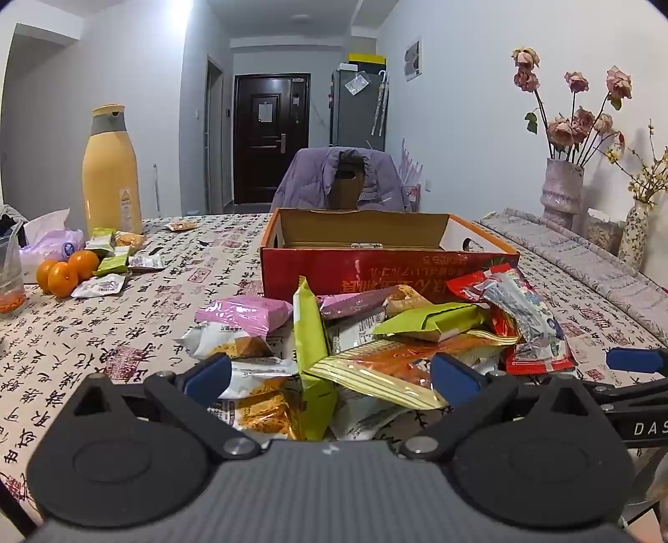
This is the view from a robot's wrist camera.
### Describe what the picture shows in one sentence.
Black gripper parts with blue tips are in the foreground of a table holding wrapped snacks, an open red and brown box, orange fruit, a yellow jug and vases of flowers, with a dark door in the background.

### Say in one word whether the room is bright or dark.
Bright

### Estimate how far from the lens point (444, 102) is. I need it in cm. Roughly is fine. Use a full sentence.
Relative to the camera, point (444, 102) sits at a depth of 165 cm.

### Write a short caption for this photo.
A pile of colourful snack packets lies in front of an open box on a patterned tablecloth.

